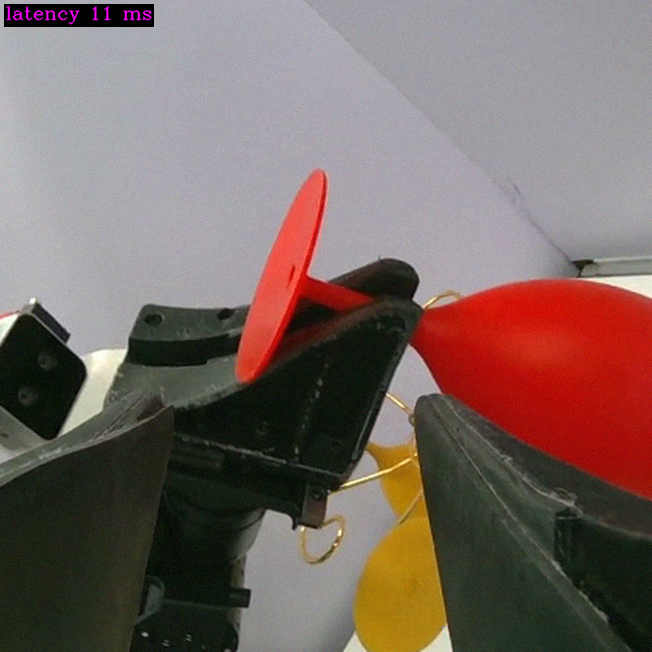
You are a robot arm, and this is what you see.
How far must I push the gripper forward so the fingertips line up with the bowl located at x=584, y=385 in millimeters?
29

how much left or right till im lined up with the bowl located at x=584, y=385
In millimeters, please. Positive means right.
+93

